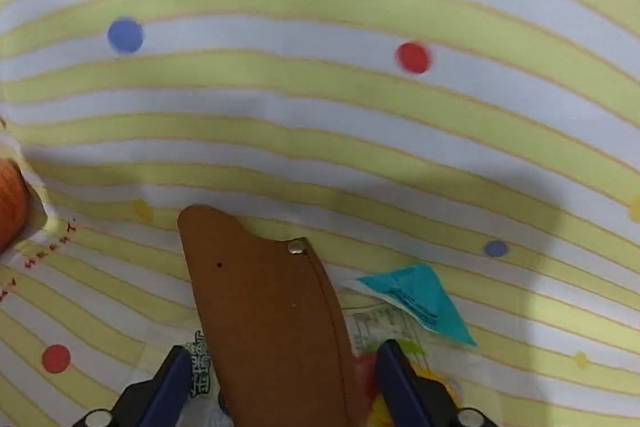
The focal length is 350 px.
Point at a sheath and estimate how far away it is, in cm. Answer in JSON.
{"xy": [278, 365], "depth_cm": 11.1}
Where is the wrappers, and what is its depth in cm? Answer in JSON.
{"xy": [413, 303], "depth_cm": 13.7}
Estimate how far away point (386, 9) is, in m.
0.073
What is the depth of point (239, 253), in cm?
14.2
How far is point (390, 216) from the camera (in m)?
0.133
